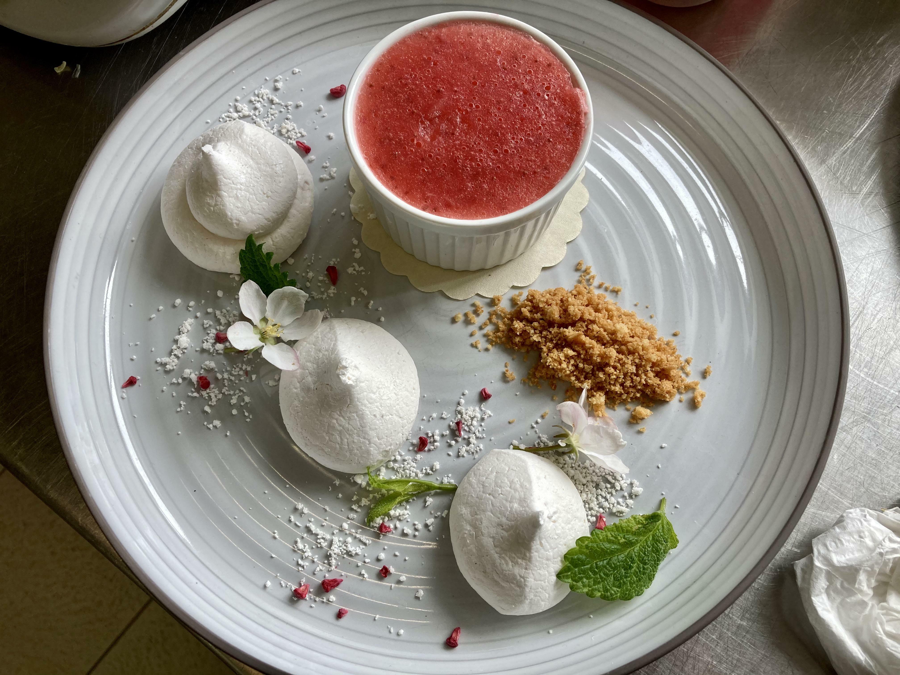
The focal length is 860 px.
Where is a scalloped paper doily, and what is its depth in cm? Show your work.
Location: (474, 277)
Edge pixels: (366, 245), (577, 236)
Size in the image = √((577 − 366)² + (245 − 236)²) = 211 px
True size ≈ 7.9 cm
Distance from the camera = focal length × true size / size in the image = 860 × 7.9 / 211 = 32.2 cm
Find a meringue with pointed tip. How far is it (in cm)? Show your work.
Location: (515, 530)
Edge pixels: (515, 451), (517, 615)
Size in the image = √((517 − 515)² + (615 − 451)²) = 164 px
True size ≈ 5.4 cm
Distance from the camera = focal length × true size / size in the image = 860 × 5.4 / 164 = 28.3 cm
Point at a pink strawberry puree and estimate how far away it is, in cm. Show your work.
Location: (470, 120)
Edge pixels: (356, 116), (585, 121)
Size in the image = √((585 − 356)² + (121 − 116)²) = 229 px
True size ≈ 7.5 cm
Distance from the camera = focal length × true size / size in the image = 860 × 7.5 / 229 = 28.2 cm
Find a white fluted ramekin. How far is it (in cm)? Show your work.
Location: (459, 231)
Edge pixels: (441, 13), (473, 269)
Size in the image = √((473 − 441)² + (269 − 13)²) = 258 px
True size ≈ 8.6 cm
Distance from the camera = focal length × true size / size in the image = 860 × 8.6 / 258 = 28.7 cm
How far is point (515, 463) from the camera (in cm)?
29.0
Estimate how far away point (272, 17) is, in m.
0.324
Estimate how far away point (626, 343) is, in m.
0.303
